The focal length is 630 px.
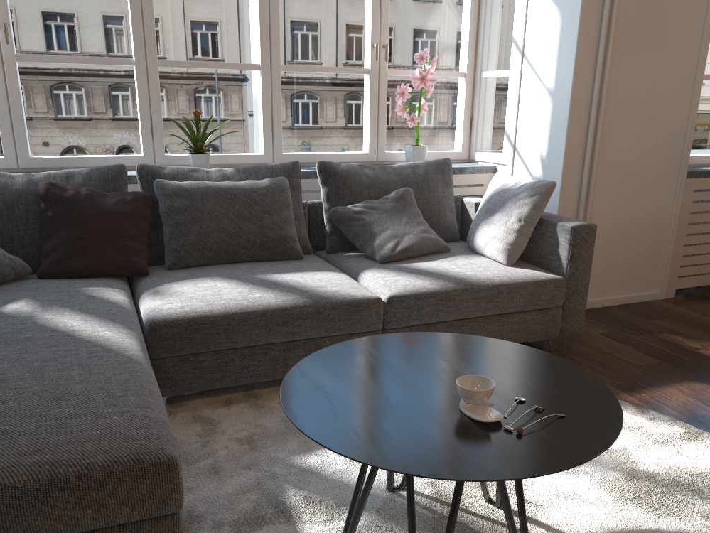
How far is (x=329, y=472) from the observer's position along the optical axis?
6.62 feet

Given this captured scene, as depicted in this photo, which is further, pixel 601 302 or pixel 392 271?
pixel 601 302

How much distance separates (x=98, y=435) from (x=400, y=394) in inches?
28.3

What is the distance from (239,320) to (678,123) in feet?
9.60

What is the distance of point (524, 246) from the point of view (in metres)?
3.09

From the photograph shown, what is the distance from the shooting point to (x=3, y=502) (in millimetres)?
1252

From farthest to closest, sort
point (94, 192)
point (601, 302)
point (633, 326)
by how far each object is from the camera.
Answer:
point (601, 302) → point (633, 326) → point (94, 192)

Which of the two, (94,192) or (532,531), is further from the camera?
(94,192)

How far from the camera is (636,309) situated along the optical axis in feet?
12.6

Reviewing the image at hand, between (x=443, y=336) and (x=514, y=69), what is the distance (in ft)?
8.07

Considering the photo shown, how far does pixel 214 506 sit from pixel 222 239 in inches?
55.8

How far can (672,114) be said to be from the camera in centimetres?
375

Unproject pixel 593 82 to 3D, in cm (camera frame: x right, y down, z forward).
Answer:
(129, -99, 348)

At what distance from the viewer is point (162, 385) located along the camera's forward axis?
2.34m

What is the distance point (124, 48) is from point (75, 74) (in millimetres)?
4569

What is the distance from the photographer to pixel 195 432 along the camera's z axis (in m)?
2.27

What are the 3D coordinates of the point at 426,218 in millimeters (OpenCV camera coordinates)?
(397, -263, 3505)

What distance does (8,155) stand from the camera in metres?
3.32

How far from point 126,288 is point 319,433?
1.63 metres

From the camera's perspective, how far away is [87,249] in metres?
2.73

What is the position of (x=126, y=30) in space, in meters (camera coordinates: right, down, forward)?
(-18.62, -19.21, 53.01)

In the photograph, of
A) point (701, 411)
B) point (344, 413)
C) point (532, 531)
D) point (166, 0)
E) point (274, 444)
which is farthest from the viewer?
point (166, 0)

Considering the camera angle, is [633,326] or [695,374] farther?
[633,326]
